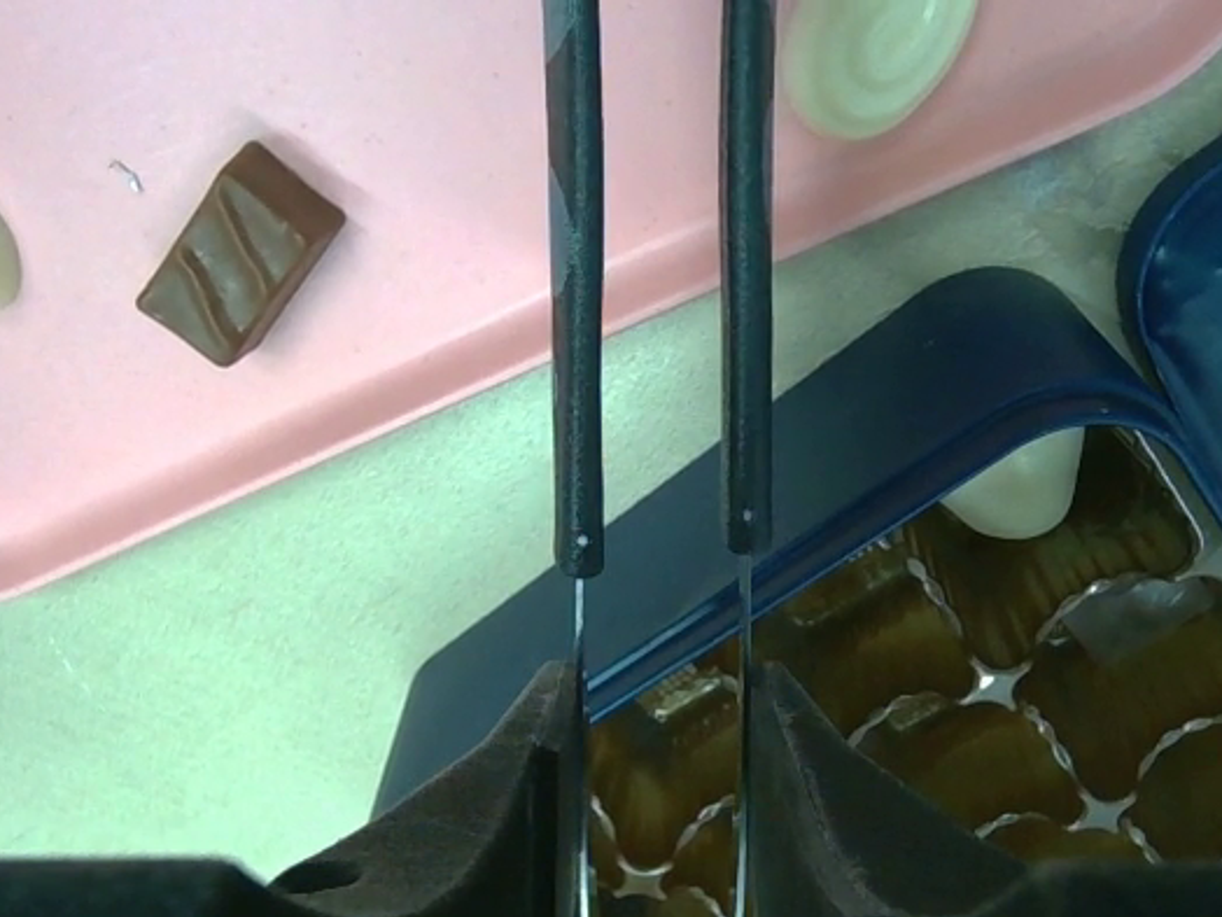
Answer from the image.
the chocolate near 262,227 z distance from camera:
0.173 meters.
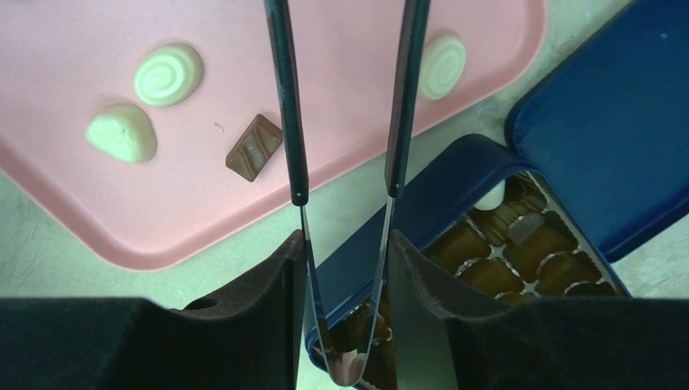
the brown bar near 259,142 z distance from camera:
0.199 meters.
